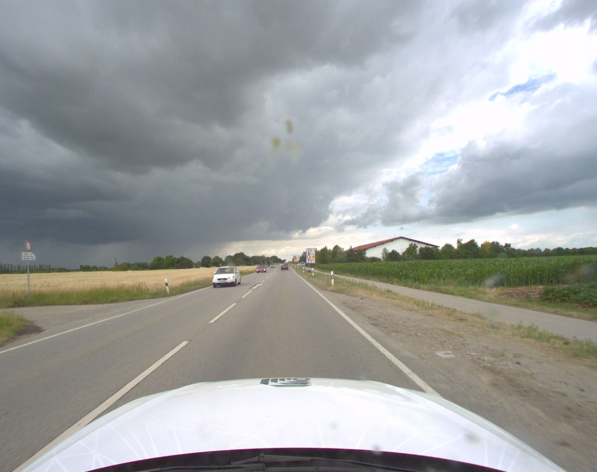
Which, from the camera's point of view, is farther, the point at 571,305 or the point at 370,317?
the point at 571,305

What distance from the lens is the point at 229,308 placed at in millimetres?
10455

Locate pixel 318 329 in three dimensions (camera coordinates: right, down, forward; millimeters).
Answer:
(433, 2107, 6906)

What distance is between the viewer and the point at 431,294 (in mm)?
15309

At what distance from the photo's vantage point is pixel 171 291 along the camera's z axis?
17561 millimetres

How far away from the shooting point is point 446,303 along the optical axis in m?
11.6

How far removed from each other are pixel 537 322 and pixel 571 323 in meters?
0.74

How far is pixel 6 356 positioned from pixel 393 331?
7.73 m

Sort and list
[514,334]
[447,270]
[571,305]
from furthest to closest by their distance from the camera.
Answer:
[447,270]
[571,305]
[514,334]

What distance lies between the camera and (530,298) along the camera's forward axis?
42.0 ft

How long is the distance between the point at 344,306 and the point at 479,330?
462 cm

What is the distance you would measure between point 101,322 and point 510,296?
1566cm

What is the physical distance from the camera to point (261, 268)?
196 ft

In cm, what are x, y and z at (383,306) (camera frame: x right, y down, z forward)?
(271, 225, 987)

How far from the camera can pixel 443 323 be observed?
23.8ft

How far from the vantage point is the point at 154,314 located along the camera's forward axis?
9.82 meters

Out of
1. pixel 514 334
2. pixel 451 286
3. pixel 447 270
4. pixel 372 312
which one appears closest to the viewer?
pixel 514 334

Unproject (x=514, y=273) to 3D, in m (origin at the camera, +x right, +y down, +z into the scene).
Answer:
(11.61, 2.02, 17.20)

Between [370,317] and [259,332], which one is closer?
[259,332]

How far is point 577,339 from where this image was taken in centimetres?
583

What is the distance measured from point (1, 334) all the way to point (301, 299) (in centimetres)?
953

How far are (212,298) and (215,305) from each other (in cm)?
310
